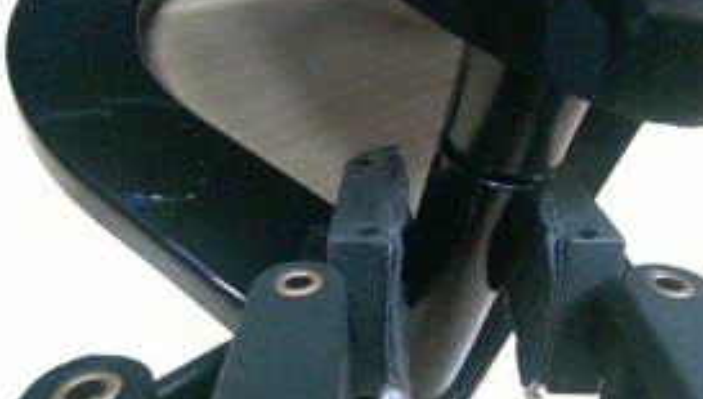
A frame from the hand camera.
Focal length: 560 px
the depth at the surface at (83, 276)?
Somewhere near 0.142 m.
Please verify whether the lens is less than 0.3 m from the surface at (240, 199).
yes
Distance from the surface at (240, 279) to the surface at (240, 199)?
About 0.027 m apart.
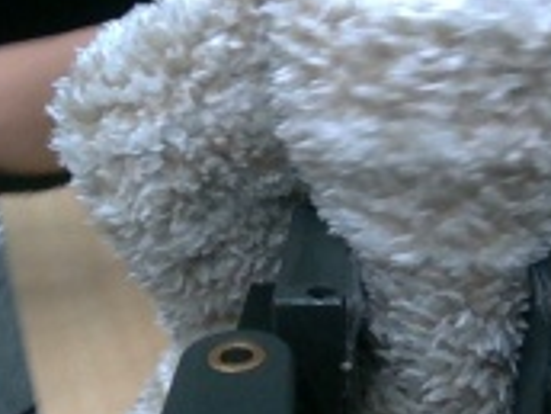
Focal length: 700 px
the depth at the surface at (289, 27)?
Somewhere near 0.087 m.
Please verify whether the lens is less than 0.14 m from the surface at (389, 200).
yes
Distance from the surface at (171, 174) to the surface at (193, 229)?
About 0.008 m apart.
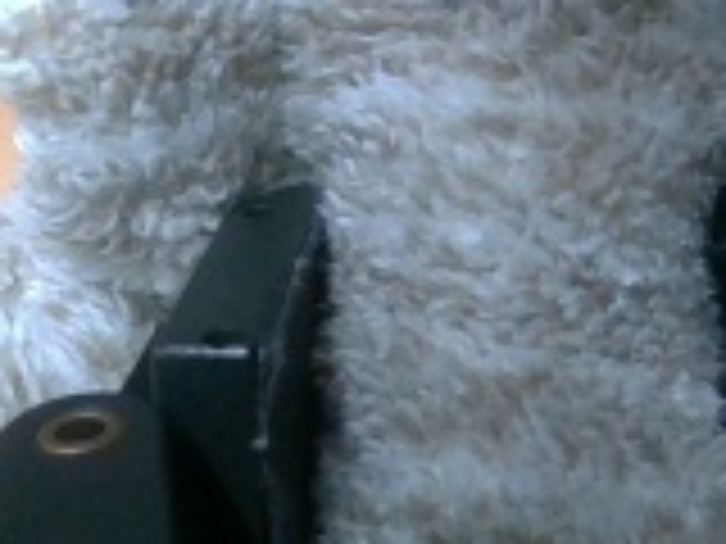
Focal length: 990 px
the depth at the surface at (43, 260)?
Somewhere near 0.097 m.
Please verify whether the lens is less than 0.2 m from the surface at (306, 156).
yes
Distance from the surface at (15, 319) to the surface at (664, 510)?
About 0.062 m apart.
